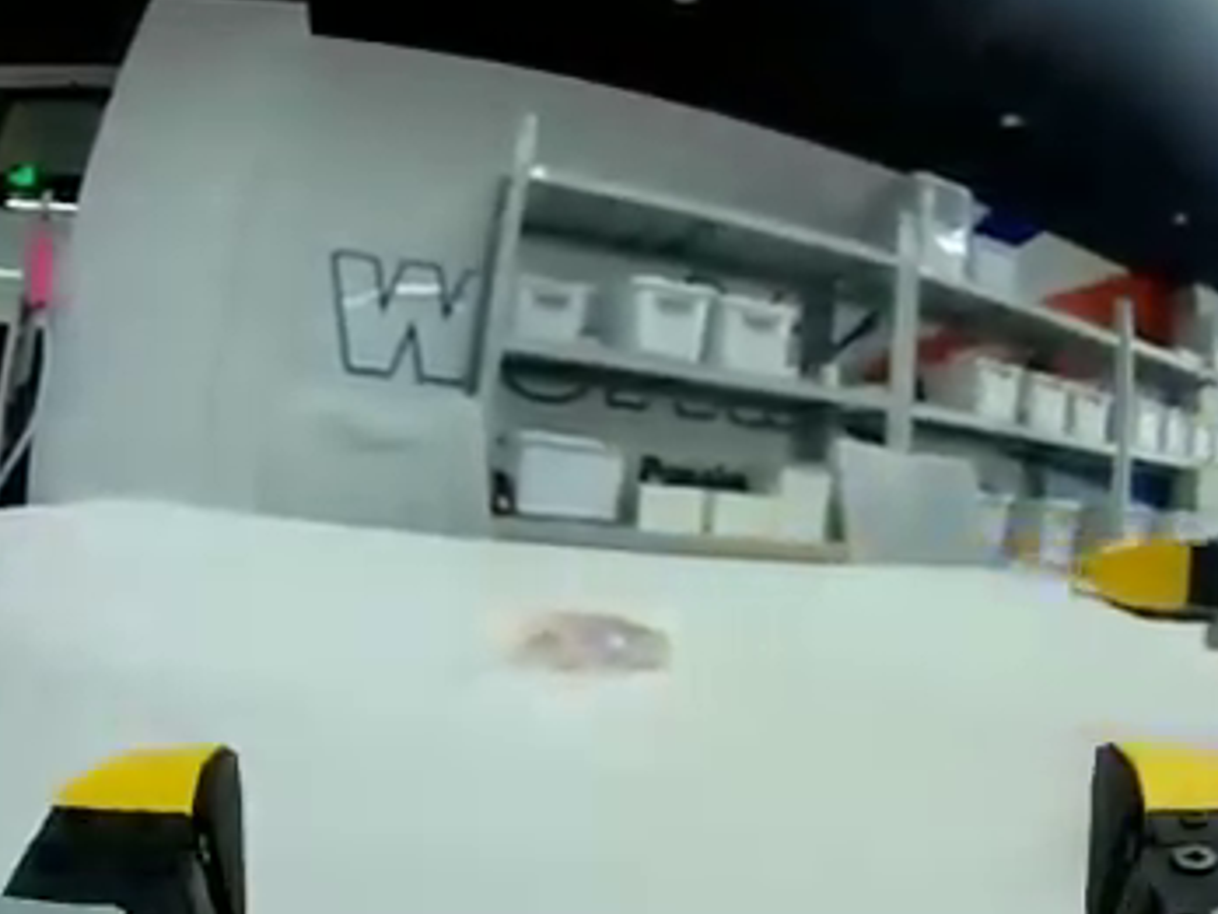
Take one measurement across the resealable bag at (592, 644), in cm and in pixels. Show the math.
True size ≈ 10.1 cm
Edges: (516, 644), (666, 644)
Size in pixels = 666 − 516 = 150 px
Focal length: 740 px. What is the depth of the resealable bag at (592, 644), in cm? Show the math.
Distance from the camera = focal length × true size / size in pixels = 740 × 10.1 / 150 = 49.8 cm
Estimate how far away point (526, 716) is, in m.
0.318
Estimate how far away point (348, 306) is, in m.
2.626
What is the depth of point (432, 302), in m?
2.744
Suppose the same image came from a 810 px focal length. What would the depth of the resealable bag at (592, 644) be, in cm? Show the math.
Distance from the camera = focal length × true size / size in pixels = 810 × 10.1 / 150 = 54.5 cm
